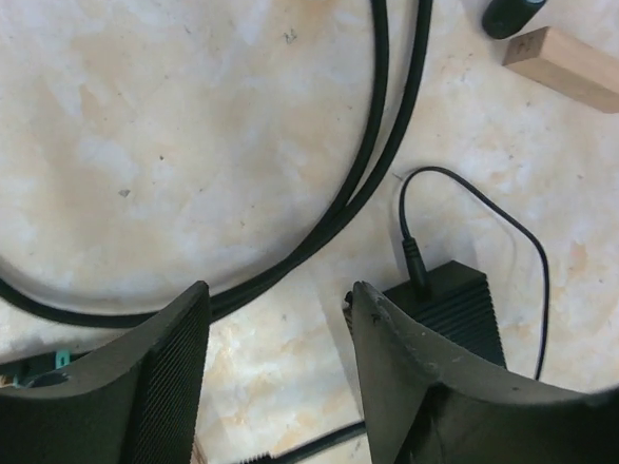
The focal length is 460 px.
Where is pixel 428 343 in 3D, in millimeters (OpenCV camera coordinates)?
(24, 23, 95)

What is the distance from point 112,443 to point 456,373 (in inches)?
2.17

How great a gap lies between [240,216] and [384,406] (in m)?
0.123

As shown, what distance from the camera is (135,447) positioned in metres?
0.073

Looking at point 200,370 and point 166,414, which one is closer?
point 166,414

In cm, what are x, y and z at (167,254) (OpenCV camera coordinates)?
(-6.4, 1.0, 20.1)

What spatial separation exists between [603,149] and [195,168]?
0.227 metres

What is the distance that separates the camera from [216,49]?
0.196 meters

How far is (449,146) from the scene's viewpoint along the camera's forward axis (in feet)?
0.774

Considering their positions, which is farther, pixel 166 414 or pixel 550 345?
pixel 550 345

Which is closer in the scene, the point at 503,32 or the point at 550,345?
the point at 503,32

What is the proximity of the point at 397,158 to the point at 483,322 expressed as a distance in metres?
0.090

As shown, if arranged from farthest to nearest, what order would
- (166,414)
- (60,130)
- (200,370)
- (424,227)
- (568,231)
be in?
1. (568,231)
2. (424,227)
3. (60,130)
4. (200,370)
5. (166,414)

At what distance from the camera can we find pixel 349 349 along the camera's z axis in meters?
0.236

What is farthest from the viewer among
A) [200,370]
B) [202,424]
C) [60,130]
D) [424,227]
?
[424,227]

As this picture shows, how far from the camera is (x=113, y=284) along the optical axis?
0.196 meters

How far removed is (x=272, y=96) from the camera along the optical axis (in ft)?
0.675

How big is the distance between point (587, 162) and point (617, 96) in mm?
40

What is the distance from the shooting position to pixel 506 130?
245mm

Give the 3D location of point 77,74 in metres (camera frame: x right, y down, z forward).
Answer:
(-0.095, -0.065, 0.180)

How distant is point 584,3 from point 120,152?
248 millimetres

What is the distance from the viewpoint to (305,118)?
212 mm

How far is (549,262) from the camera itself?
26.6 centimetres
